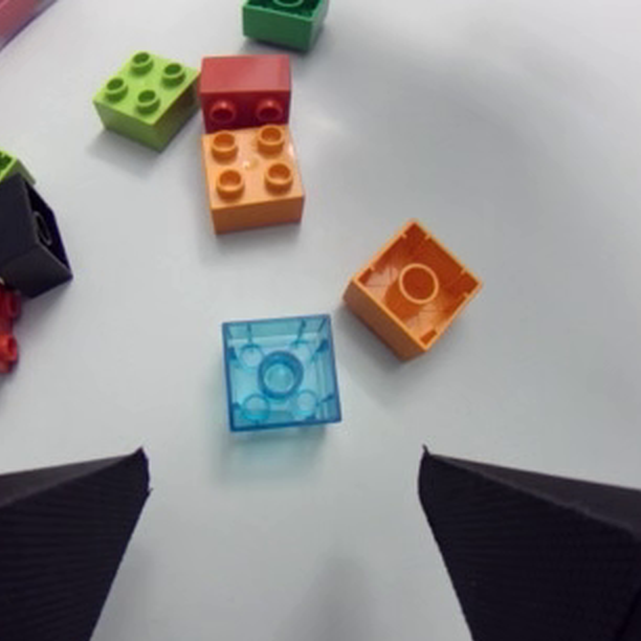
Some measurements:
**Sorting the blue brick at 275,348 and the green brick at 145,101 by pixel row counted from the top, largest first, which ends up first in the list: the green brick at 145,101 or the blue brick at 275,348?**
the blue brick

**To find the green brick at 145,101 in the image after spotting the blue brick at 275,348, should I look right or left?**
left

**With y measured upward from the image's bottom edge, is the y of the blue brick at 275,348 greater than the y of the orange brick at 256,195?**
no

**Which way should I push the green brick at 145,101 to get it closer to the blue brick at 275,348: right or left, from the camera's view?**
right

